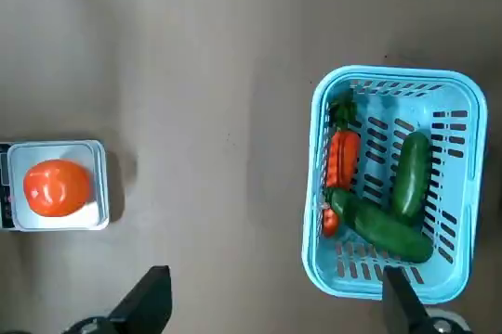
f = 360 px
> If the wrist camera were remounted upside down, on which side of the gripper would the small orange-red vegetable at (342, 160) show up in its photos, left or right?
left
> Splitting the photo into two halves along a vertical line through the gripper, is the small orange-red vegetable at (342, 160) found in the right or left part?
right
